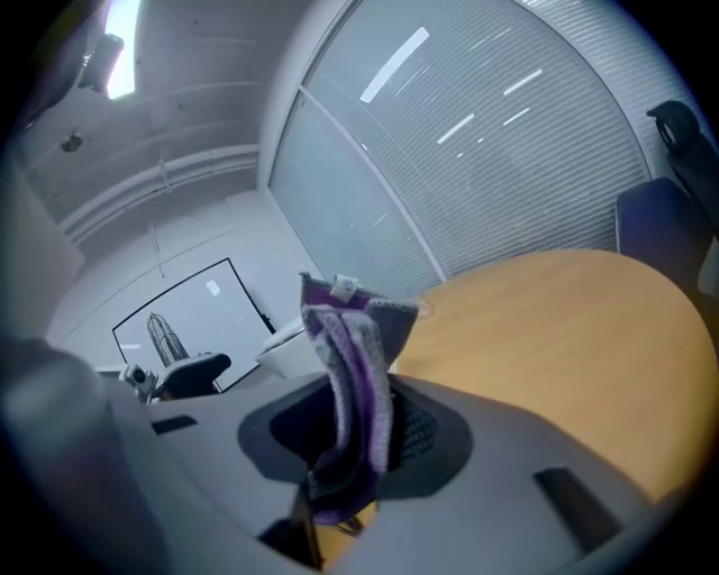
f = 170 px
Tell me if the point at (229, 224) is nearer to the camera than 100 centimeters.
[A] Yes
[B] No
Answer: [B] No
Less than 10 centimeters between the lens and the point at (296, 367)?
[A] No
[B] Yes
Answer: [A] No
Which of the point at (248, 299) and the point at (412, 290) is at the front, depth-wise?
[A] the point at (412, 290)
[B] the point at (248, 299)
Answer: [A] the point at (412, 290)
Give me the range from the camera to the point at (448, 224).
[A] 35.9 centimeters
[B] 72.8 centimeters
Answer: [B] 72.8 centimeters
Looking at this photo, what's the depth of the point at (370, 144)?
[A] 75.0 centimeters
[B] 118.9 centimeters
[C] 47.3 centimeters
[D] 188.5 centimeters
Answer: [A] 75.0 centimeters
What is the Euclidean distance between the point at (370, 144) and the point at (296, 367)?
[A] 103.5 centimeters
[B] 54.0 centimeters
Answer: [A] 103.5 centimeters
